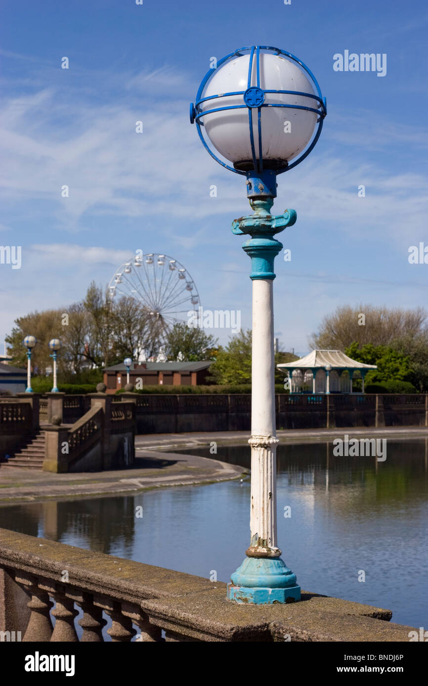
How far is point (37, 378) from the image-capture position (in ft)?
246

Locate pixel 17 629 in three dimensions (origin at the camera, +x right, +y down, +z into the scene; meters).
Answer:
(-1.48, 2.16, 6.34)

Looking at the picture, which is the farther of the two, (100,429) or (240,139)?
(100,429)

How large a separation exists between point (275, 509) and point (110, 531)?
1457 centimetres

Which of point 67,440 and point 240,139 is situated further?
point 67,440

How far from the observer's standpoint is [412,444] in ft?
159

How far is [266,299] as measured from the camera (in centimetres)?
563

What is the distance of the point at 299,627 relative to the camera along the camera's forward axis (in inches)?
178

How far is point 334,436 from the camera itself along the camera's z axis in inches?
2061

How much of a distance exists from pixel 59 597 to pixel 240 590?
4.82ft

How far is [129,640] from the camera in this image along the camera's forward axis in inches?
211

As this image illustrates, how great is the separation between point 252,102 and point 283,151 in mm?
415

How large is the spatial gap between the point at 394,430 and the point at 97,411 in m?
32.9

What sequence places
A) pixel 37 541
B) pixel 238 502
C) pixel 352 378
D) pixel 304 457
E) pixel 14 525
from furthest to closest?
pixel 352 378 > pixel 304 457 > pixel 238 502 > pixel 14 525 > pixel 37 541

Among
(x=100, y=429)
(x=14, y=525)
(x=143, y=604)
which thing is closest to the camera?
(x=143, y=604)

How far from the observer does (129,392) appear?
118 feet

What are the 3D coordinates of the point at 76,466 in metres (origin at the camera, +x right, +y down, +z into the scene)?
(-4.77, 4.30, 29.27)

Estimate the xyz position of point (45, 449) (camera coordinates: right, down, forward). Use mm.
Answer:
(-5865, 3718, 29266)

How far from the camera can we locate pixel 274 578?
208 inches

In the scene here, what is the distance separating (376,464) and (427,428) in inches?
973

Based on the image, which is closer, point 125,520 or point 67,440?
point 125,520

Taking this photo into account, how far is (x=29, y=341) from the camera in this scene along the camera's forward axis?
109ft

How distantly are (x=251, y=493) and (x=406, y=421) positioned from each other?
199ft
